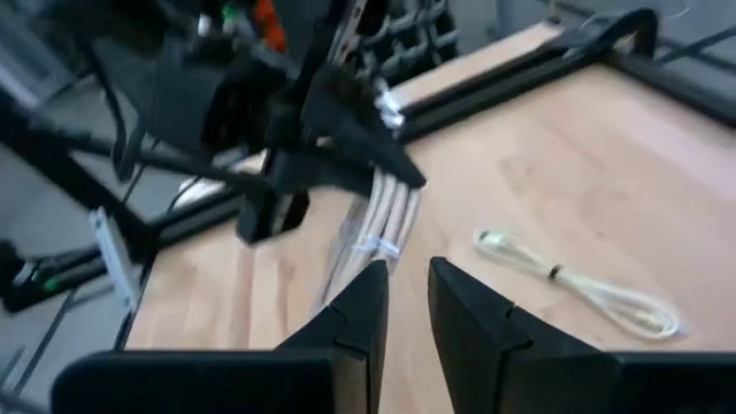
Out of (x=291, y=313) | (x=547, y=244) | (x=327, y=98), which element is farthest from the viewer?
(x=291, y=313)

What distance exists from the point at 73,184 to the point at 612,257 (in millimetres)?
633

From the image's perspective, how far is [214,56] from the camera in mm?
180

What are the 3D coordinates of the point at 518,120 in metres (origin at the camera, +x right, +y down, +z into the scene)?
(0.198, -0.118, 0.492)

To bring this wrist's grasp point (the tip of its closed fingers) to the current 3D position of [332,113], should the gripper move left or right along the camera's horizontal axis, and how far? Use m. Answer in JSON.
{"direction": "left", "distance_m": 0.030}

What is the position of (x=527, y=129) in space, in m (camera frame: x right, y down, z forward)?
(0.202, -0.102, 0.473)

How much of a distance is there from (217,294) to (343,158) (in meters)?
0.334

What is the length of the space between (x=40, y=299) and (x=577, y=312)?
77.7 cm

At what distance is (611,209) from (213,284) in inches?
18.35

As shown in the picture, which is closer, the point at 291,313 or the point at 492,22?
the point at 291,313

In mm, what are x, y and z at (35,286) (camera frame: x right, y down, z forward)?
(-548, 127, 602)

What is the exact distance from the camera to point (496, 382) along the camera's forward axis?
0.199ft

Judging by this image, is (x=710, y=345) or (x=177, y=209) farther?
(x=177, y=209)

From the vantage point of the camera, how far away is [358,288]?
83 mm

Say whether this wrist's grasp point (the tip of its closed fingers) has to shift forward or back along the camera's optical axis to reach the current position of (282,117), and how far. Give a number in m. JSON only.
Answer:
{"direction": "forward", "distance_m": 0.103}

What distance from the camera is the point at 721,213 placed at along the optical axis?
310mm

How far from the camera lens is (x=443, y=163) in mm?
486

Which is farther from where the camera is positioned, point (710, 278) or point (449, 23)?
point (449, 23)

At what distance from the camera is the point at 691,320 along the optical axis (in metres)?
0.265

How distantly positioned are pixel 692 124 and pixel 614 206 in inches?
5.44

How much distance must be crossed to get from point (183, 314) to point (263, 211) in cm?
30.8

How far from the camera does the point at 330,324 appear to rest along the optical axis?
6.6 cm

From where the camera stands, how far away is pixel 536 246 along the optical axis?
35.2cm

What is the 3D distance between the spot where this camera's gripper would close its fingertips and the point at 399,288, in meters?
0.275

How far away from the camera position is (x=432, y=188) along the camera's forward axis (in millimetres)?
462

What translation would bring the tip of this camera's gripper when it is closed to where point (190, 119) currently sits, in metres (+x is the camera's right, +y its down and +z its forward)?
(-0.099, -0.063, 0.073)

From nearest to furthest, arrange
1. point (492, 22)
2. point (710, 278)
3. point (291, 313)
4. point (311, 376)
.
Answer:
point (311, 376) → point (710, 278) → point (291, 313) → point (492, 22)
